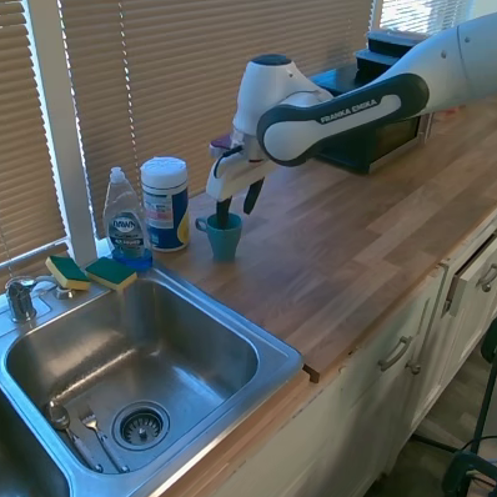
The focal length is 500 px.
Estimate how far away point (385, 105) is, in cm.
70.5
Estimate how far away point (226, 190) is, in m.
0.935
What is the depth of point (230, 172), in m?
0.911
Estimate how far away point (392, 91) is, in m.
0.693
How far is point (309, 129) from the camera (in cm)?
75.6
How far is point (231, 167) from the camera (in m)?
0.906
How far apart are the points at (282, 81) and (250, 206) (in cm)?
31.4
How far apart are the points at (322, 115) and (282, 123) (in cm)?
6.1
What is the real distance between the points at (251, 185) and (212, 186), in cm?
15.1
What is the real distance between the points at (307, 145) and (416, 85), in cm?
17.0
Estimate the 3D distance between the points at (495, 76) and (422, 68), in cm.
8.9
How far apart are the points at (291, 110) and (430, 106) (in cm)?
19.4
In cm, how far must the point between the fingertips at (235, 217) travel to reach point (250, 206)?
4.3
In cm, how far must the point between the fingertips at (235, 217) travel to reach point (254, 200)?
5.4
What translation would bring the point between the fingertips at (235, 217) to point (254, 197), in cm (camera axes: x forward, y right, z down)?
-0.4, 3.9, -4.2
